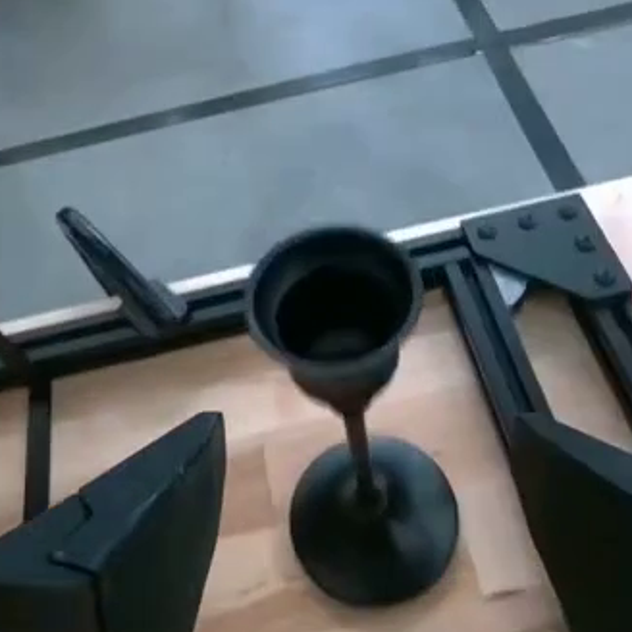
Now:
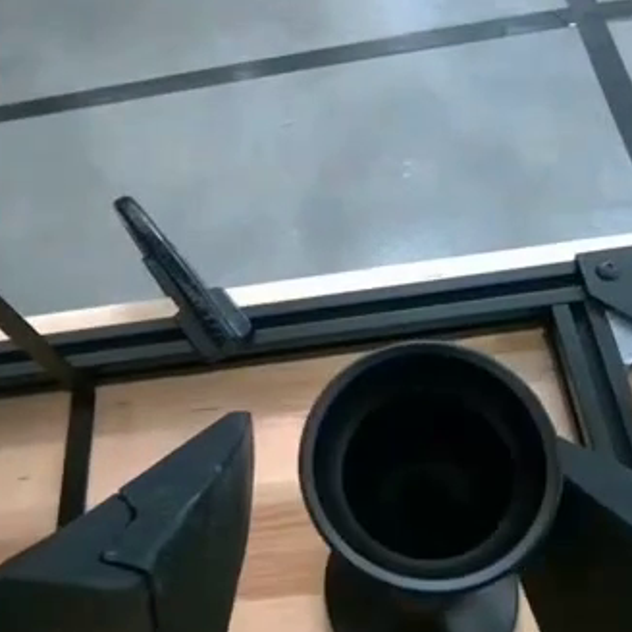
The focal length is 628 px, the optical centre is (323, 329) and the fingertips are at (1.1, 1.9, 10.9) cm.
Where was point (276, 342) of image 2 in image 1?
[210, 320]
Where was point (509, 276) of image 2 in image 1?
[408, 245]
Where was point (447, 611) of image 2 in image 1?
[390, 518]
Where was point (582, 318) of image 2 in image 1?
[470, 272]
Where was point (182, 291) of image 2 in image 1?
[124, 283]
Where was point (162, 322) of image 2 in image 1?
[109, 315]
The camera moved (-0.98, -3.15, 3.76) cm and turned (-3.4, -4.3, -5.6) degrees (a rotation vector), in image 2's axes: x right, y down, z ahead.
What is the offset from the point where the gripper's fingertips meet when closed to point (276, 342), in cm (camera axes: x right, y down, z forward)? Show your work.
Match in image 1: (210, 320)
Lens distortion: small
Without the rotation = (210, 320) rotated by (3.4, 4.3, 5.6) degrees = (261, 274)
Disparity in y = 274 − 342 = -68 px
Pixels from centre = 274 − 329 = -55 px
Depth = (focal length × move down − pixels from centre × move ahead) / disparity = (628 × (-3.15) − (-55) × 3.76) / (-68) = (-1978.2 − (-206.8)) / (-68) = -1771.4 / (-68) = 26.1 cm
Right of the camera = (x − centre x) × depth / focal length = (276 − 323) × 26.1 / 628 = -2.0 cm
Down from the camera = (y − centre y) × depth / focal length = (342 − 329) × 26.1 / 628 = 0.5 cm
Offset = (right, down, depth) − fingertips = (-2.0, 0.5, 26.1) − (1.1, 1.9, 10.9) = (-3.1, -1.4, 15.2) cm
Would the fingertips close on that exact spot? no
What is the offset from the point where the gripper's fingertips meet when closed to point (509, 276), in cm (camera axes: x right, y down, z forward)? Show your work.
Match in image 1: (408, 245)
Lens distortion: small
Without the rotation = (408, 245) rotated by (3.4, 4.3, 5.6) degrees = (467, 217)
Disparity in y = 217 − 276 = -59 px
Pixels from centre = 217 − 329 = -112 px
Depth = (focal length × move down − pixels from centre × move ahead) / disparity = (628 × (-3.15) − (-112) × 3.76) / (-59) = (-1978.2 − (-421.12)) / (-59) = -1557.08 / (-59) = 26.4 cm
Right of the camera = (x − centre x) × depth / focal length = (509 − 323) × 26.4 / 628 = 7.8 cm
Down from the camera = (y − centre y) × depth / focal length = (276 − 329) × 26.4 / 628 = -2.2 cm
Offset = (right, down, depth) − fingertips = (7.8, -2.2, 26.4) − (1.1, 1.9, 10.9) = (6.7, -4.1, 15.5) cm
Would the fingertips close on that exact spot? no
